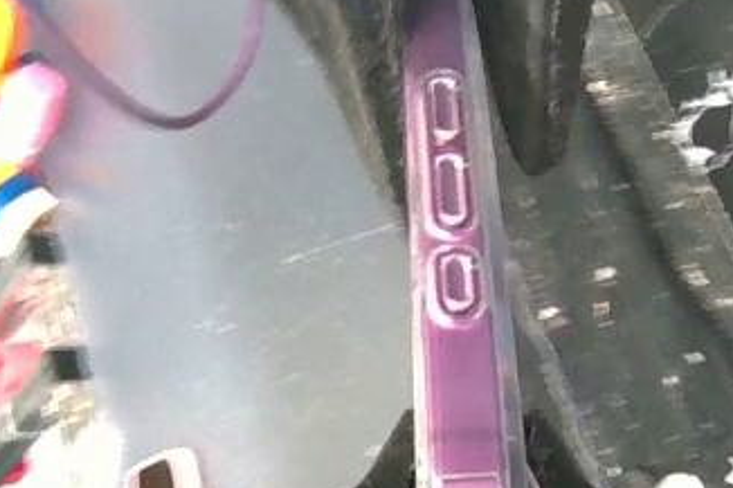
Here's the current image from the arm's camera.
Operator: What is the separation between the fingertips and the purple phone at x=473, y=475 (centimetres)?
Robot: That's about 6.3 centimetres.
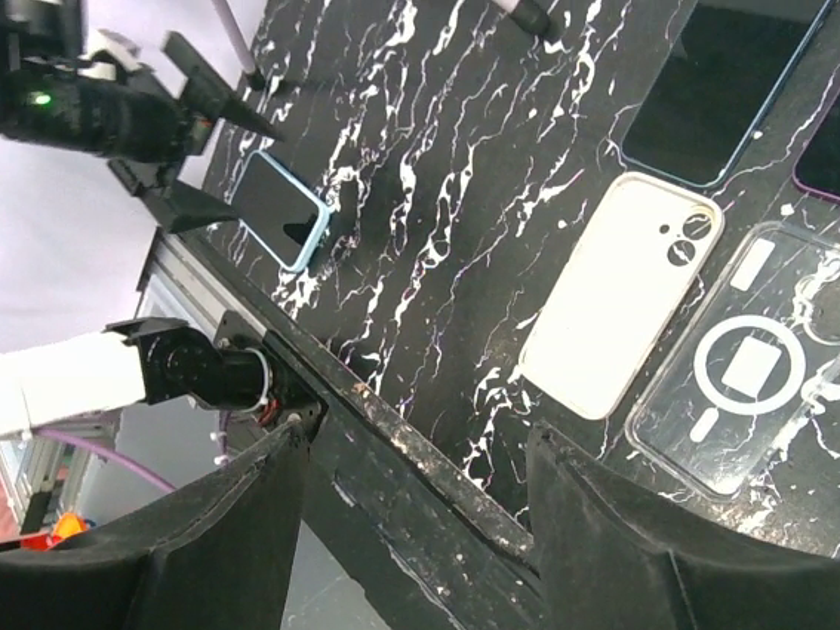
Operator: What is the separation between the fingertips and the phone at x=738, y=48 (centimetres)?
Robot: That's about 33.8 centimetres.
